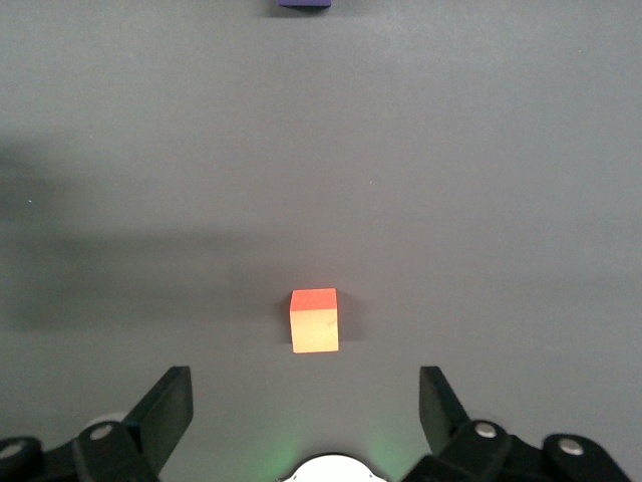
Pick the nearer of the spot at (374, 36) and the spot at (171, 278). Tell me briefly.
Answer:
Pretty sure it's the spot at (374, 36).
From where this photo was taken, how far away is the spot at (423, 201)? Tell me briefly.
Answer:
Estimated at 51.0 cm.
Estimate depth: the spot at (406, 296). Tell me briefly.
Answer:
55.4 cm from the camera.
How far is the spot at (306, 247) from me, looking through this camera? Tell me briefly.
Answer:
Somewhere near 52.9 cm.
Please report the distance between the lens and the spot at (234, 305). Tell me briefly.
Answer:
It's roughly 55.6 cm from the lens.
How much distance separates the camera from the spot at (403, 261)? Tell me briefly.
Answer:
Close to 53.7 cm.
